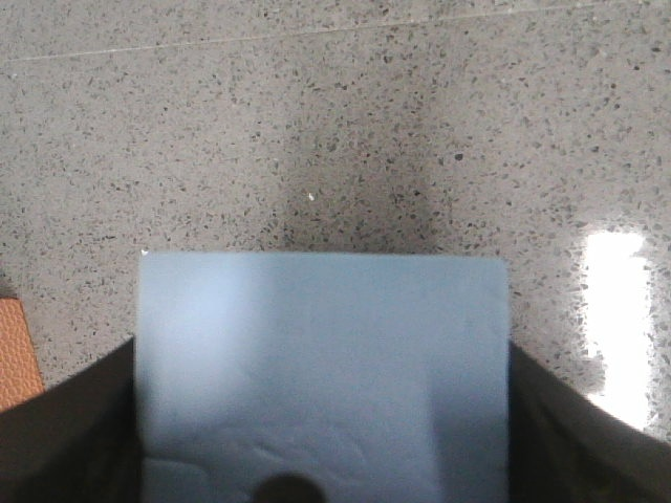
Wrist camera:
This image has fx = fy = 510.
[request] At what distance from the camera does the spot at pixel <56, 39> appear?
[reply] 11.7 in
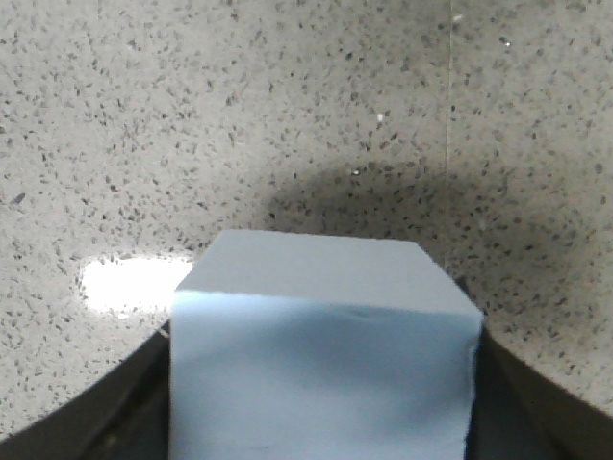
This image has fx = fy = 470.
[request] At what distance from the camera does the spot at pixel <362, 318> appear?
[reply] 3.5 in
